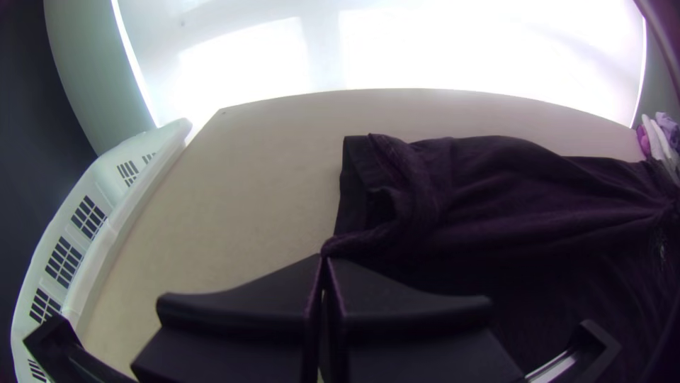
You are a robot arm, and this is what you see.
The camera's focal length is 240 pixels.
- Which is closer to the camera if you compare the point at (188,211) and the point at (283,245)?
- the point at (283,245)
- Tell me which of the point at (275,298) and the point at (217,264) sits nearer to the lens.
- the point at (275,298)
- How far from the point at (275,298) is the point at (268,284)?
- 0.5 inches
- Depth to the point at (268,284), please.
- 2.5 inches
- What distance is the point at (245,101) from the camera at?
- 23.3 inches
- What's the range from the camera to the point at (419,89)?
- 13.0 inches
